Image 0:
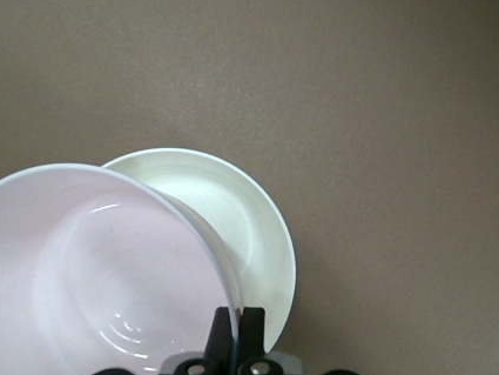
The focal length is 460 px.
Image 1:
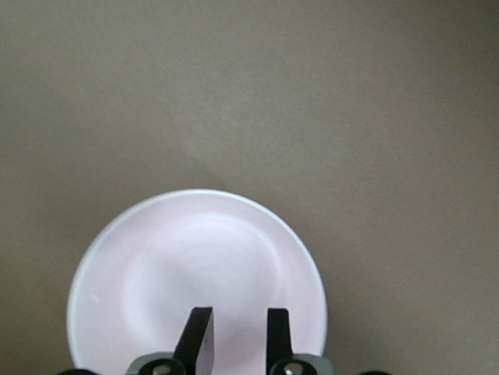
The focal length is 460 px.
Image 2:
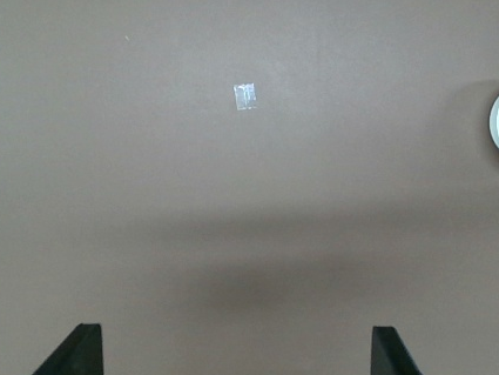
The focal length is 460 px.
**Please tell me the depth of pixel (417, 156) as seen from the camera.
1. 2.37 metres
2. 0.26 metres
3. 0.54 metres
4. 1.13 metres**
3.

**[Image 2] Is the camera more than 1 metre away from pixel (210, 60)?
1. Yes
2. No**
2.

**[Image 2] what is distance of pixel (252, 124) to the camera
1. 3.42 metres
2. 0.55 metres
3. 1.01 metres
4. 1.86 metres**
2.

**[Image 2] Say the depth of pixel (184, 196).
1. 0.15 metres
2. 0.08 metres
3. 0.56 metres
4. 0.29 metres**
3.

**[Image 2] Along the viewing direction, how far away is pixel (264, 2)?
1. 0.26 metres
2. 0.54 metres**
2.

